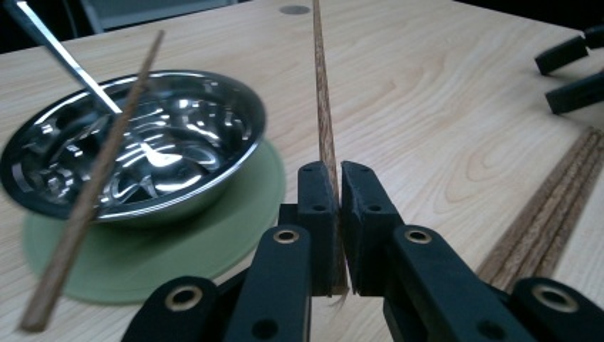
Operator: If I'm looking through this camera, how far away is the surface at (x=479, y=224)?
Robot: ~19.1 centimetres.
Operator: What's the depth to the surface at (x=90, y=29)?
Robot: ~147.5 centimetres.
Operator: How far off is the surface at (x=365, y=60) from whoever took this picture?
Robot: ~35.8 centimetres.
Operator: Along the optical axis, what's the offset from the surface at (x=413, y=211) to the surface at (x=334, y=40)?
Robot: ~20.1 centimetres.
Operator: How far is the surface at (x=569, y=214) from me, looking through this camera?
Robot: ~19.4 centimetres.
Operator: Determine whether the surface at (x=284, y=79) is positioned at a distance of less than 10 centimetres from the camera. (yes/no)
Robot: No.
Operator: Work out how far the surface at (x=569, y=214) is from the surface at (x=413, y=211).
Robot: ~9.7 centimetres.
